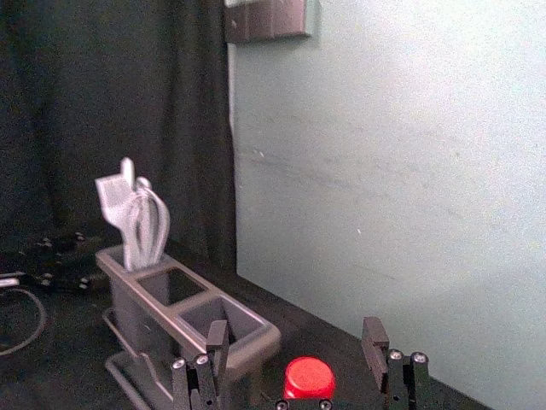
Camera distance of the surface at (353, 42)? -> The surface at (353, 42) is at a depth of 0.716 m.
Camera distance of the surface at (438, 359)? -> The surface at (438, 359) is at a depth of 0.741 m.
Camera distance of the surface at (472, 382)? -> The surface at (472, 382) is at a depth of 0.703 m.
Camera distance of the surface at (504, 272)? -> The surface at (504, 272) is at a depth of 0.620 m.
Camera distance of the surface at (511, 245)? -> The surface at (511, 245) is at a depth of 0.605 m.
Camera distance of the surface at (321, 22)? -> The surface at (321, 22) is at a depth of 0.755 m.
